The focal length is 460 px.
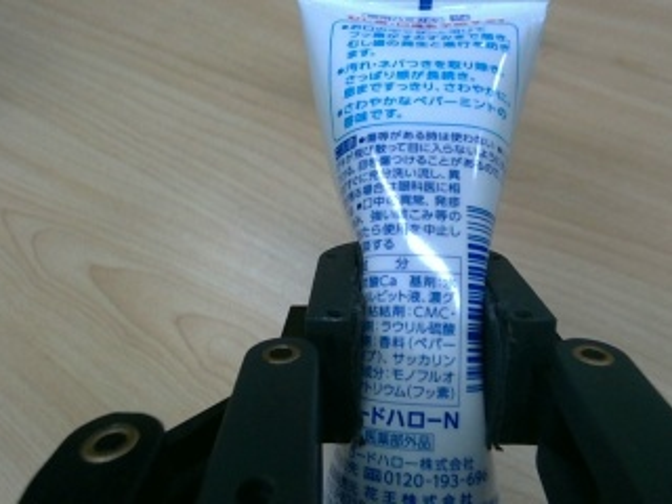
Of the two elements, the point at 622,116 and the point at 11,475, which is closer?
the point at 11,475

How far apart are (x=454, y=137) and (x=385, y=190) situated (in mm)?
16

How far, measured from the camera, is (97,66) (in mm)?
298

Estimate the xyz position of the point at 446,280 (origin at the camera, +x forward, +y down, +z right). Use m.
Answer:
(0.082, 0.005, 0.020)

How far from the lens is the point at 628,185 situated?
0.197 meters

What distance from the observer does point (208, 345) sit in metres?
0.200

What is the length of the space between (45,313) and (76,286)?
0.018m

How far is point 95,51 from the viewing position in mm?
305

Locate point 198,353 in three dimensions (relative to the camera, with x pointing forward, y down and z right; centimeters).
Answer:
(19.9, 4.3, -5.8)

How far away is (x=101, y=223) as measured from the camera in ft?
0.787

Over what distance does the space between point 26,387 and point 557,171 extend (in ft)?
0.842

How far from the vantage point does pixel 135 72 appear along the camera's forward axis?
0.947 feet

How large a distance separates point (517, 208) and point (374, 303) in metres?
0.142

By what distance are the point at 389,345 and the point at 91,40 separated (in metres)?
0.325

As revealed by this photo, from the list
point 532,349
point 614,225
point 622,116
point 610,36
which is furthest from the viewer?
point 610,36

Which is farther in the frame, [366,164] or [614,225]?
[614,225]

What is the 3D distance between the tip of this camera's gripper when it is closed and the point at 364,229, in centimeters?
2.9

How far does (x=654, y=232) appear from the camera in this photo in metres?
0.185

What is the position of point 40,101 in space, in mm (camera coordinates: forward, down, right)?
(291, -92, -180)

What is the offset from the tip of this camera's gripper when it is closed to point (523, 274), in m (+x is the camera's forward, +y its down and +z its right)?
(0.076, 0.003, 0.063)

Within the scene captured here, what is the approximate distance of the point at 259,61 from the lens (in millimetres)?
274

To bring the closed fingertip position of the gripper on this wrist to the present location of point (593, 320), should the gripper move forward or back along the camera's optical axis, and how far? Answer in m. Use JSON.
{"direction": "forward", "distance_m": 0.063}

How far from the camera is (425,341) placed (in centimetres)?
8.0

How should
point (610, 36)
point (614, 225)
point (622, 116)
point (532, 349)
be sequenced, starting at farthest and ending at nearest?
point (610, 36) → point (622, 116) → point (614, 225) → point (532, 349)

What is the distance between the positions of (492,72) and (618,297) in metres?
0.135

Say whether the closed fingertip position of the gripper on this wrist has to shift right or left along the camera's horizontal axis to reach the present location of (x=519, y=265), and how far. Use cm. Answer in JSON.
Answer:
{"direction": "right", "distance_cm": 6.2}
